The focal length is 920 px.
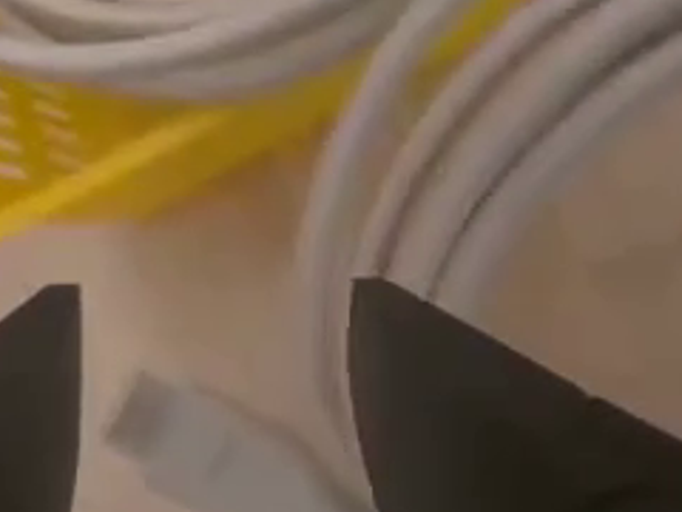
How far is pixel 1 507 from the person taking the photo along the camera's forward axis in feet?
0.204

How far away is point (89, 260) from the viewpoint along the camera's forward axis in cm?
22.2

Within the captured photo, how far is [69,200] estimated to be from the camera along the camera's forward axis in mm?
163

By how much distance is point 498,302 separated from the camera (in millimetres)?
200

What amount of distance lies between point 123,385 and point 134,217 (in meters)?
0.040

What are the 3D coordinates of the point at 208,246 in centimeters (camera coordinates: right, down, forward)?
(-3.1, -0.2, 21.6)

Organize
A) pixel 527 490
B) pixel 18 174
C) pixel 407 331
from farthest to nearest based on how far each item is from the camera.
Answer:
pixel 18 174 > pixel 407 331 > pixel 527 490

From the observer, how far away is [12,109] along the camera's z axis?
0.193 m

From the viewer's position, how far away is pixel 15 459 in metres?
0.065

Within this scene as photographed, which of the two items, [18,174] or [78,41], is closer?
[78,41]

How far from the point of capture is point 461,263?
0.445ft

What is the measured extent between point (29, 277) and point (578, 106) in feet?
0.483

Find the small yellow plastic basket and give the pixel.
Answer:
(83, 152)

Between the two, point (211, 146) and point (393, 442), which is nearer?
point (393, 442)

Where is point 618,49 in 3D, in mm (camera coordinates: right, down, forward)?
(34, -27, 126)

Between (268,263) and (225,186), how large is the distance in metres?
0.021

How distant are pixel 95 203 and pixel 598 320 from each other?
0.100 metres

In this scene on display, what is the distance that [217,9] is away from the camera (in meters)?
0.143
